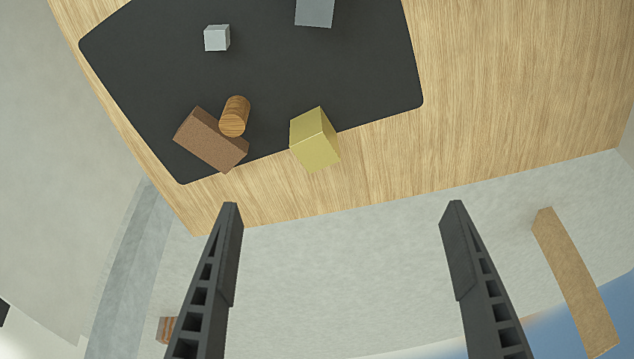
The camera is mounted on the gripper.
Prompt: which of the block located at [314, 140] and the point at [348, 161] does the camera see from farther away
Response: the point at [348, 161]

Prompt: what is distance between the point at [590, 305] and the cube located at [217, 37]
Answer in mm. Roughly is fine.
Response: approximately 2349 mm

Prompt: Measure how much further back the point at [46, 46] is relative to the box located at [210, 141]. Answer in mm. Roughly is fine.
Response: approximately 91 mm

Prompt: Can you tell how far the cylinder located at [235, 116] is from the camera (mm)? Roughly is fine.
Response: approximately 401 mm

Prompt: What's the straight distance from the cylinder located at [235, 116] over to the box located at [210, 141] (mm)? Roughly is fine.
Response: approximately 78 mm

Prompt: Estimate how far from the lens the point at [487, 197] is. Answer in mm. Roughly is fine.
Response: approximately 1920 mm

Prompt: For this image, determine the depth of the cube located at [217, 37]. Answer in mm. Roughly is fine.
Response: approximately 353 mm

